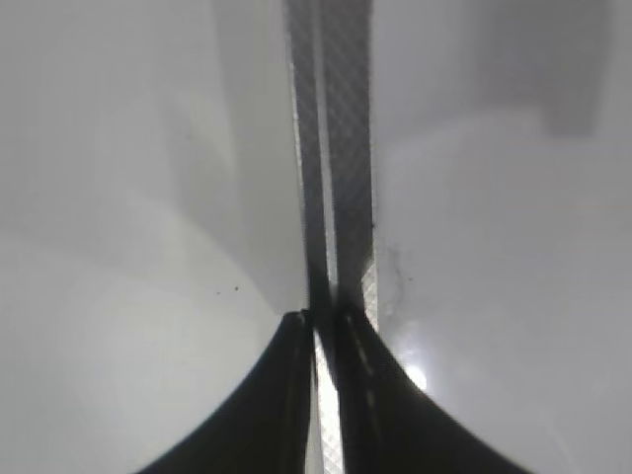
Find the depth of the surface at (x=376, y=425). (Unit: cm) 7.4 centimeters
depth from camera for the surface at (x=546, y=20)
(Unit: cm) 13.5 centimeters
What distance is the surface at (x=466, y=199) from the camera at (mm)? 155 millimeters
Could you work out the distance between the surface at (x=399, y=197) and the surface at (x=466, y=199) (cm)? 2.1 centimeters
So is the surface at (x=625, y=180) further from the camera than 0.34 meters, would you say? no
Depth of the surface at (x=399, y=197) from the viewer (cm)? 15.5 centimeters
